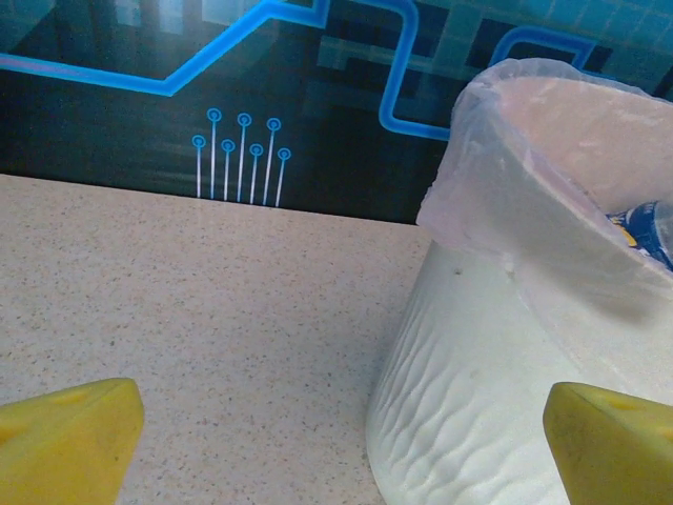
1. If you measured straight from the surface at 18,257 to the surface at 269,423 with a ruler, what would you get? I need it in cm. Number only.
32.7
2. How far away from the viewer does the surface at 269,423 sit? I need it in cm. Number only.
36.4
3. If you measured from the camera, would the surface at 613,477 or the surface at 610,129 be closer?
surface at 613,477
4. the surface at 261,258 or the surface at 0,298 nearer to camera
surface at 0,298
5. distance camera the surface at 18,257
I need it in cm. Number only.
43.6
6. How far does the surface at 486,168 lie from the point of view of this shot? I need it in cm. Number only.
16.5
